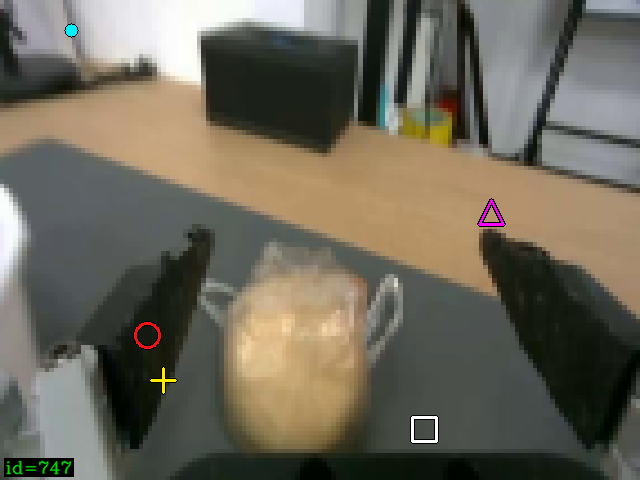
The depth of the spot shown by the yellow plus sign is 8.8 centimetres.
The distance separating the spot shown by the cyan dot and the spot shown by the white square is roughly 88.2 centimetres.
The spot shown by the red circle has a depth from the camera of 8.2 centimetres.
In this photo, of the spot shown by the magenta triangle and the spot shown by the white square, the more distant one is the spot shown by the magenta triangle.
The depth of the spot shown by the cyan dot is 68.6 centimetres.
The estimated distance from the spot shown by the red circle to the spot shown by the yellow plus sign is 1.2 centimetres.
